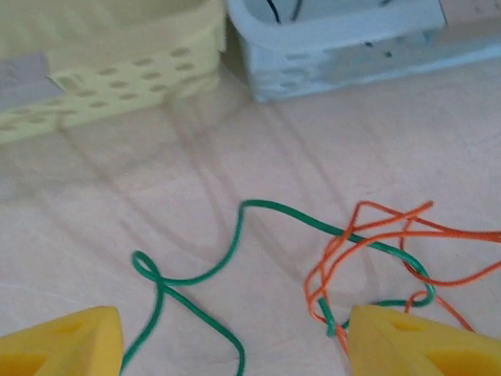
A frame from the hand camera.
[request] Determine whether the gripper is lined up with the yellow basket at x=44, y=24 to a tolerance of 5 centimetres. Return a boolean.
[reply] false
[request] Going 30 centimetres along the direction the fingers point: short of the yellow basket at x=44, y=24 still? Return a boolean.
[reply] false
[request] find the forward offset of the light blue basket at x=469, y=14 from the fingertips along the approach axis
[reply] 7 centimetres from the fingertips.
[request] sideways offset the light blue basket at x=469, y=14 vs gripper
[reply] Just about 7 centimetres to the right.
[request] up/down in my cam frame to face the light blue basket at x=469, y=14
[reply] Should be up.
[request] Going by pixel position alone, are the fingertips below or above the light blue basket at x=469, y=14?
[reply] In the picture, the fingertips are below the light blue basket at x=469, y=14.
